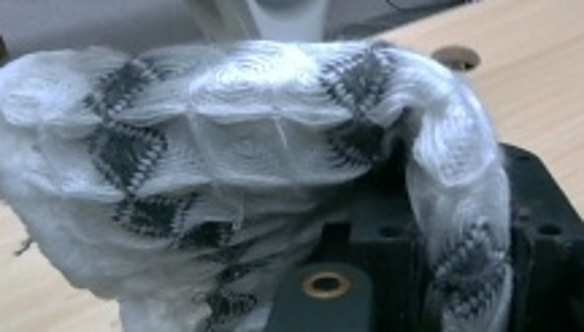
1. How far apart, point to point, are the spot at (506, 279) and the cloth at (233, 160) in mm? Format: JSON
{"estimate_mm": 42}
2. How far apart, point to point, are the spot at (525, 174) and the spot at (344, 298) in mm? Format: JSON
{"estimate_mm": 40}
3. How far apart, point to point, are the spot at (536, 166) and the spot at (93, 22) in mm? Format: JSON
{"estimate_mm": 2234}
